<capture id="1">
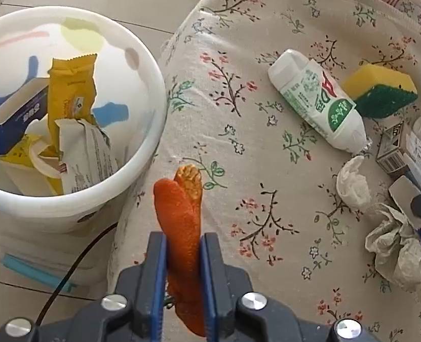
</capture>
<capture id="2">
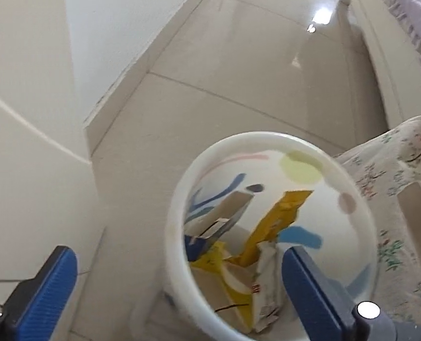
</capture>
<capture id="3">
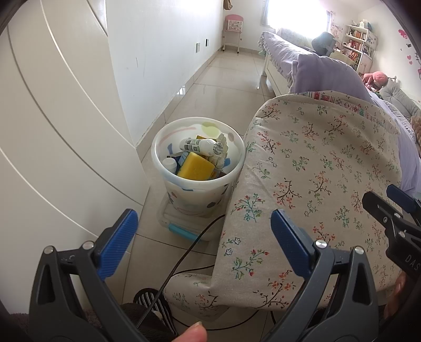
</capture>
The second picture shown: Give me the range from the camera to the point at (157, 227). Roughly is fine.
514 millimeters.
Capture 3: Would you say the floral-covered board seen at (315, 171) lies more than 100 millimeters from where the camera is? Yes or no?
Yes.
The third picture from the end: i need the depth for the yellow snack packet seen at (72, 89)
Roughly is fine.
277 millimeters.
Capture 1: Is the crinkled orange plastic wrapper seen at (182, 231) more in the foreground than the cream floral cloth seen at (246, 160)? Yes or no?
Yes.
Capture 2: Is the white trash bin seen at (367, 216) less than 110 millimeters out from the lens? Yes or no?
No.
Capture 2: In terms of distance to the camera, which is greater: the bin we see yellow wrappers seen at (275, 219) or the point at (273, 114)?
The point at (273, 114).
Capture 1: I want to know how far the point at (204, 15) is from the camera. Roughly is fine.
272 millimeters.
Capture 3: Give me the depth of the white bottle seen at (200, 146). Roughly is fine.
340 millimeters.
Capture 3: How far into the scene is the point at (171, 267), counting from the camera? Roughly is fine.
423 millimeters.
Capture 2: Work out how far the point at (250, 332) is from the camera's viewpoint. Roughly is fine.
279 millimeters.
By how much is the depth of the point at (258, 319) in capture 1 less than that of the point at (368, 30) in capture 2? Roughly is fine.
946 millimeters.
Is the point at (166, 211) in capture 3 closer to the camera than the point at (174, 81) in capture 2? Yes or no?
Yes.
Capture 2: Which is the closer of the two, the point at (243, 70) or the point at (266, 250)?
The point at (266, 250).
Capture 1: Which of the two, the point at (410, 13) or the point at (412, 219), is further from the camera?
The point at (410, 13).
